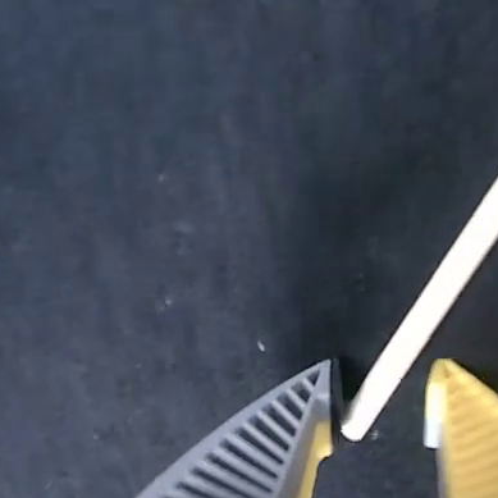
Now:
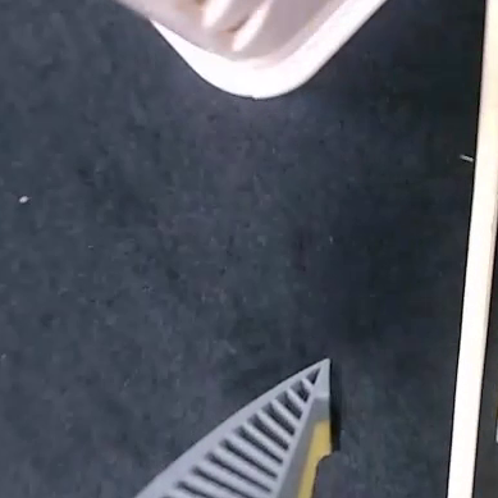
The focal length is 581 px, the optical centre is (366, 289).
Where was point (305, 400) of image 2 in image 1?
on the gripper
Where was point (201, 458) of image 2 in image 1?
on the gripper
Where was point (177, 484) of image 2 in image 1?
on the gripper
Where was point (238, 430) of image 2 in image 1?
on the gripper
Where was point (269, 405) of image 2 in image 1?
on the gripper
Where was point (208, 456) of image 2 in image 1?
on the gripper
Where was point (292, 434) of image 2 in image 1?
on the gripper
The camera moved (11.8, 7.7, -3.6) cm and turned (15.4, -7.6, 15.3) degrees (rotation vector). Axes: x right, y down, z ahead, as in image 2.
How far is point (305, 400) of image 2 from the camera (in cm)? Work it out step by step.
Match in image 1: it moves with the camera, so can't triangulate
Depth ≈ 11.5 cm
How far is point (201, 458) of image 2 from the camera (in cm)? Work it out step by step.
Match in image 1: it moves with the camera, so can't triangulate
Depth ≈ 9.7 cm
